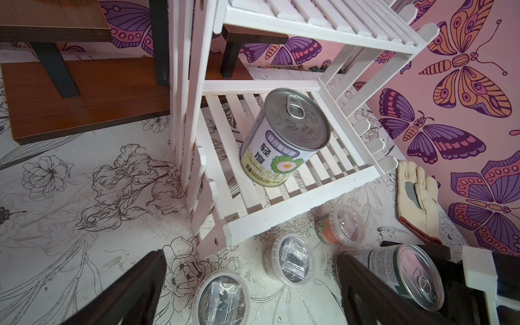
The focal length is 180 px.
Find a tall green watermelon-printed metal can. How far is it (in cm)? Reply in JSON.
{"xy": [289, 133], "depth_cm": 16.8}
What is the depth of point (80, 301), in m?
0.218
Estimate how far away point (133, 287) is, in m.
0.074
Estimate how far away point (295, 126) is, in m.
0.177
